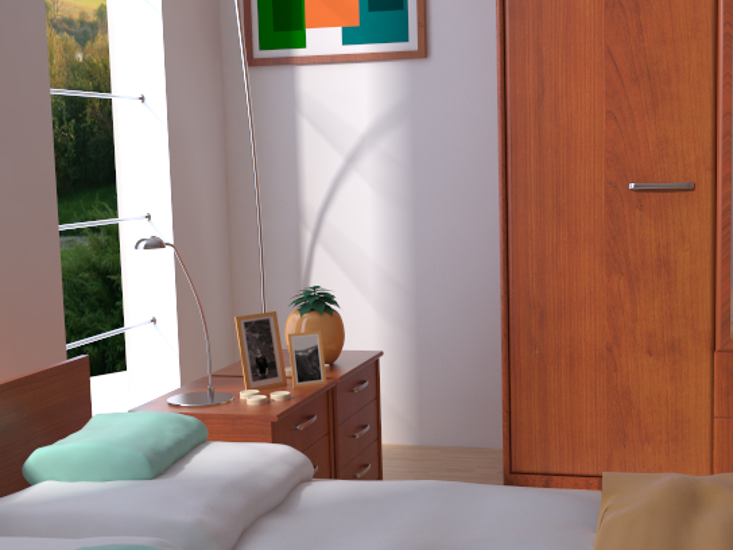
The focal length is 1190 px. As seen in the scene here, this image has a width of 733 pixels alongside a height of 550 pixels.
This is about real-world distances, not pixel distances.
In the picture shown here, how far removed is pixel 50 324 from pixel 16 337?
0.16 metres

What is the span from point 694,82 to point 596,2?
36cm

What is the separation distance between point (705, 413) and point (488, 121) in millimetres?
1211

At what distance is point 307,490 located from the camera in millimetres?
2475

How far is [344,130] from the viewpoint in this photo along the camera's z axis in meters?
4.13

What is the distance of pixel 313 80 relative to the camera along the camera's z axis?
13.6 feet

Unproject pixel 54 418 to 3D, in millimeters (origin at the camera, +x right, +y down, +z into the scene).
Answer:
(-698, 322, 2689)

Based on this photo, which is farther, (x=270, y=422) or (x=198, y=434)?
(x=270, y=422)

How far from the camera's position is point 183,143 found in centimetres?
393

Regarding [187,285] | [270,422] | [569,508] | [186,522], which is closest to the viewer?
[186,522]

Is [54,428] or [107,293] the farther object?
[107,293]

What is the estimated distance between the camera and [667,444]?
3.47m

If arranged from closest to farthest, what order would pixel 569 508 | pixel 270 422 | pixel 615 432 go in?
pixel 569 508 → pixel 270 422 → pixel 615 432

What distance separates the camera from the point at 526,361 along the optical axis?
11.7 ft

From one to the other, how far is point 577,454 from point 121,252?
1.59 metres

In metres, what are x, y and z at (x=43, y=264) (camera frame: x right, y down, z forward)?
(-0.83, -0.03, 3.12)

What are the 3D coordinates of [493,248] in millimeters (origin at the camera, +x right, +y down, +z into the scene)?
(430, -88, 4027)

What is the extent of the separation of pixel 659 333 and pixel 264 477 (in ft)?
4.93

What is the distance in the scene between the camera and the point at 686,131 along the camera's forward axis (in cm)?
337

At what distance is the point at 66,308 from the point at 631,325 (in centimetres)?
321

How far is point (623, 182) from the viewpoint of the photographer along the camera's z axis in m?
3.43

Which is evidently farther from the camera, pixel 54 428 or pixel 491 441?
pixel 491 441

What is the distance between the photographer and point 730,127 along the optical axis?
10.9ft
